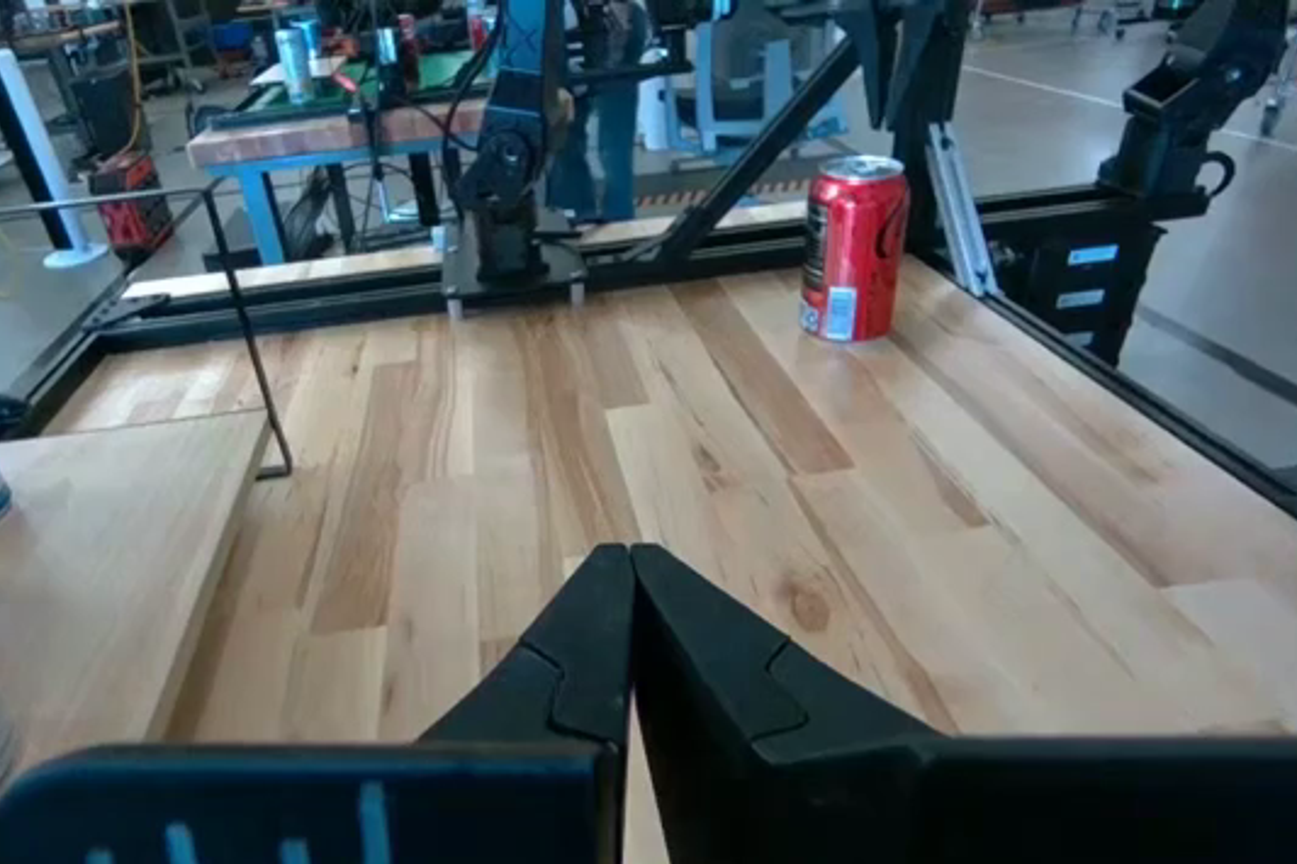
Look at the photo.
1. Suppose the image were accidentally flipped horizontally. Would the red can at (x=860, y=195) then show up to the right or left of the silver can at (x=293, y=47)? Format: JSON
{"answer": "left"}
2. A robot computes the horizontal offset from the silver can at (x=293, y=47) to the red can at (x=860, y=195) in image pixels, with x increasing rightward. Is that offset negative or positive? Format: JSON
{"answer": "positive"}
3. If the items were listed from top to bottom as they appear in the image, would the silver can at (x=293, y=47) come before the red can at (x=860, y=195)? Format: JSON
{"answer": "yes"}
4. If the photo is rotated 90 degrees clockwise, which ends up farther right: the silver can at (x=293, y=47) or the red can at (x=860, y=195)? Format: JSON
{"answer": "the silver can"}
